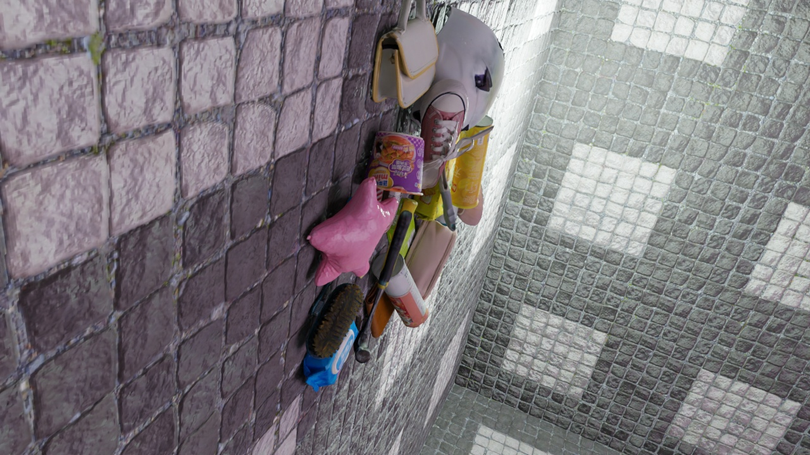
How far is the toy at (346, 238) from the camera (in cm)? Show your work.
Opposite edges: (314, 281), (398, 202)
True size across the line of sight: about 18.3 cm
Size in pixels = sqrt((398 - 314)^2 + (281 - 202)^2) = 115 px
Focal length: about 580 px
Depth = focal length * true size / size in pixels = 580 * 18.3 / 115 = 92.3 cm
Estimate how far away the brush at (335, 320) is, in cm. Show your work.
Opposite edges: (355, 284), (314, 356)
True size across the line of sight: about 14.5 cm
Size in pixels = sqrt((355 - 314)^2 + (356 - 284)^2) = 83 px
Depth = focal length * true size / size in pixels = 580 * 14.5 / 83 = 101.3 cm
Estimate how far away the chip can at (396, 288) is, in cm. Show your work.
Opposite edges: (379, 253), (423, 322)
True size across the line of sight: about 18.3 cm
Size in pixels = sqrt((423 - 379)^2 + (322 - 253)^2) = 82 px
Depth = focal length * true size / size in pixels = 580 * 18.3 / 82 = 129.4 cm
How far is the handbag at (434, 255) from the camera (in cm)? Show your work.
Opposite edges: (454, 230), (423, 299)
True size across the line of sight: about 19.0 cm
Size in pixels = sqrt((454 - 423)^2 + (299 - 230)^2) = 76 px
Depth = focal length * true size / size in pixels = 580 * 19.0 / 76 = 145.0 cm
